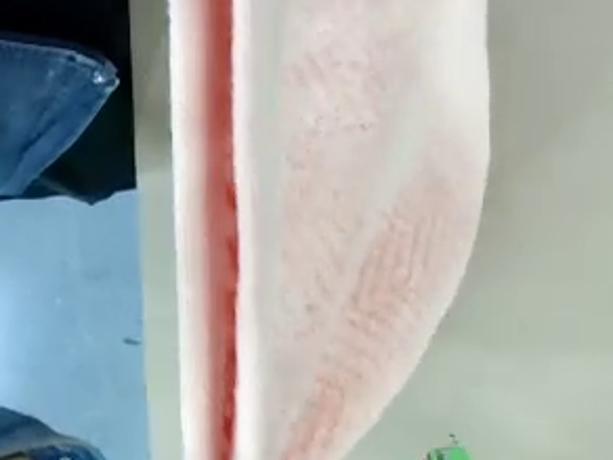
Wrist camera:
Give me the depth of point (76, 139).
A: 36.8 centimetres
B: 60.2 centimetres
B
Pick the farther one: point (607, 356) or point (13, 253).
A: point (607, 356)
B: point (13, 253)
B
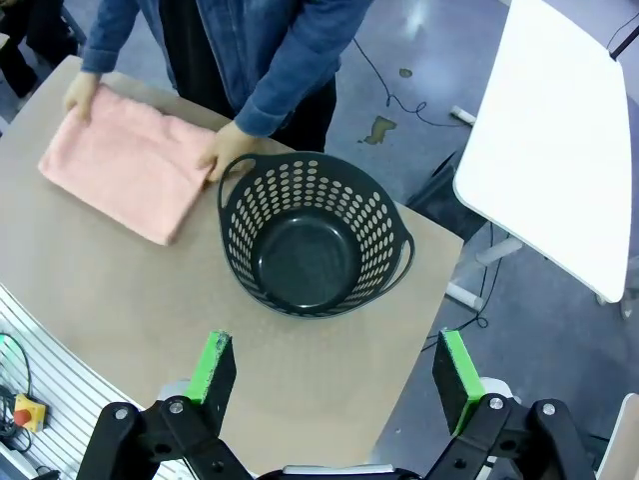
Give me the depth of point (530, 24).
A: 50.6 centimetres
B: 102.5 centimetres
B
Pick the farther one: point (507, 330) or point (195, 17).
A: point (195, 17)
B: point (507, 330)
B
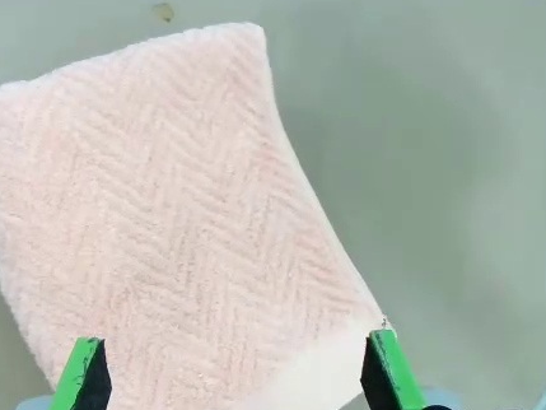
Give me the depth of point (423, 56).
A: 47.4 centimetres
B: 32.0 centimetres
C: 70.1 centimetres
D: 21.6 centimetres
A
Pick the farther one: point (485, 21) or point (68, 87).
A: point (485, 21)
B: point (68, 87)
A
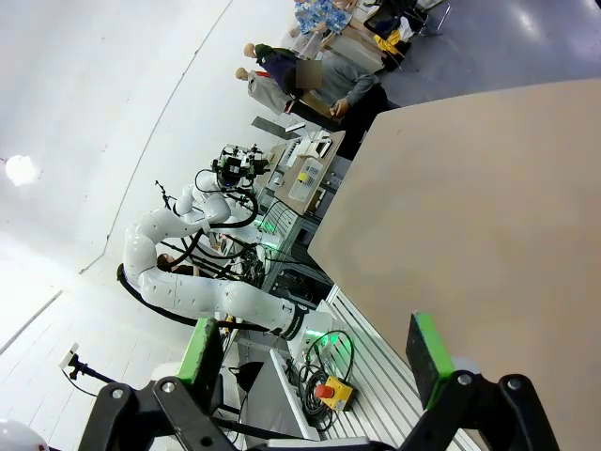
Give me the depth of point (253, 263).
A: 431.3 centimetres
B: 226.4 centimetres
B
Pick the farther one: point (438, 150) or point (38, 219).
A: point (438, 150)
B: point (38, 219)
B
